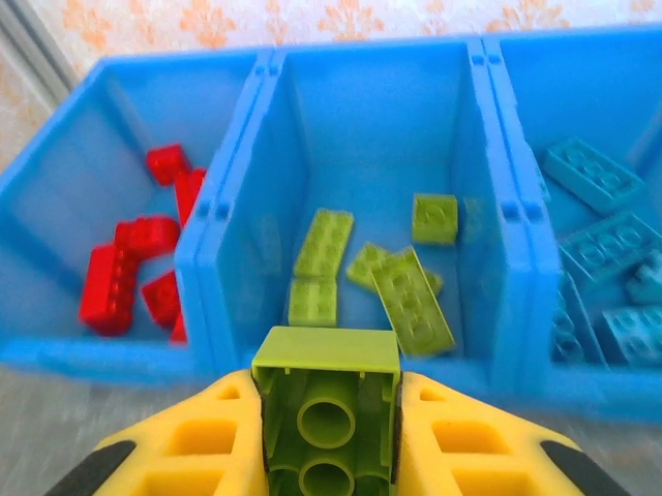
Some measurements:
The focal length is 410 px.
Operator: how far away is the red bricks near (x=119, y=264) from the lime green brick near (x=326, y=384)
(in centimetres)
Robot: 27.3 centimetres
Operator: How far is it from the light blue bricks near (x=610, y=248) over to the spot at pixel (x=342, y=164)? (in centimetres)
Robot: 22.2 centimetres
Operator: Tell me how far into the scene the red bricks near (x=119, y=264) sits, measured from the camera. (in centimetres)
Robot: 30.5 centimetres
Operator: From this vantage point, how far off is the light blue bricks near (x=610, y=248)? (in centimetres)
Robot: 27.2 centimetres
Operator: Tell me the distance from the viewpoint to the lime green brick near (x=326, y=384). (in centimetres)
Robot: 8.6 centimetres
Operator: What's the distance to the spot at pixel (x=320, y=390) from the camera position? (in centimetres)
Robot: 8.5 centimetres
